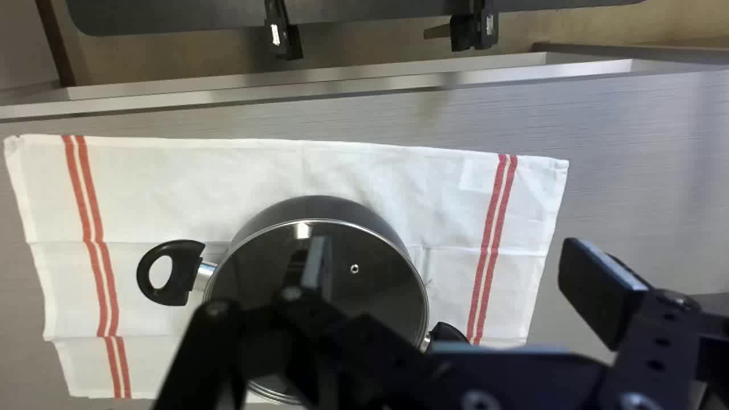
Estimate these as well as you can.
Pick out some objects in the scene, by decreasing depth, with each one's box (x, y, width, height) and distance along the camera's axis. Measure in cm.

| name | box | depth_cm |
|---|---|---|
| white striped towel | [5, 135, 563, 263] | 56.2 |
| black cooking pot | [137, 196, 291, 207] | 43.4 |

